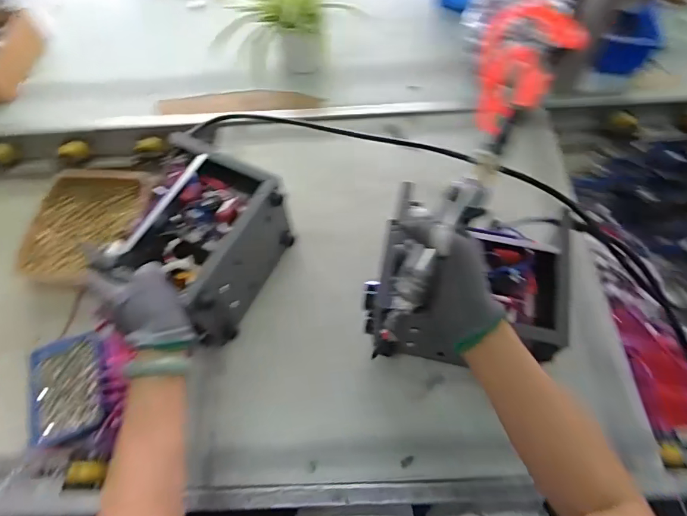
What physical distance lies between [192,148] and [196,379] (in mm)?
328

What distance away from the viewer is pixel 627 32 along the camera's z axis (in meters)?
0.831

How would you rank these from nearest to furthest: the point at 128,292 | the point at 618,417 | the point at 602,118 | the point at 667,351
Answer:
the point at 128,292
the point at 618,417
the point at 667,351
the point at 602,118

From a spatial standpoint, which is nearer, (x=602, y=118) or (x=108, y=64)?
(x=602, y=118)

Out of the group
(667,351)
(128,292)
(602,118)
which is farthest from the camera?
(602,118)

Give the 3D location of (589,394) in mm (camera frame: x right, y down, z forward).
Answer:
(320, 178, 571)

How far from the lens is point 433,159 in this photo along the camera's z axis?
73.2cm

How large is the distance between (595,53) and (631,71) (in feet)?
0.431

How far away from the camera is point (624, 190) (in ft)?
2.687

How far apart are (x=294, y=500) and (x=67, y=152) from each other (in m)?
0.733

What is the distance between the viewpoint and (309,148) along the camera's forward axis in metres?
0.792

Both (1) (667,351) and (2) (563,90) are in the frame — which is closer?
(1) (667,351)

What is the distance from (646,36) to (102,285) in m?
0.967

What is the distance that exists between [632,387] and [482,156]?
36.1cm

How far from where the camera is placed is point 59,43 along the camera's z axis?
117.9 cm

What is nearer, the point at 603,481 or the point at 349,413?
the point at 603,481

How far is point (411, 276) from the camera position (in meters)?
0.459

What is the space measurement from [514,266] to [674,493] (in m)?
0.317

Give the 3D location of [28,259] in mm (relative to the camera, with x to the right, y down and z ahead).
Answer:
(-547, 3, 764)

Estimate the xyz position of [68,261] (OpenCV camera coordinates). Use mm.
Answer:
(-479, 6, 766)

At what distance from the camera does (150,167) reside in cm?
81.9

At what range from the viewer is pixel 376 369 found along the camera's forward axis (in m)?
0.617

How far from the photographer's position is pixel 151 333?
45.4cm
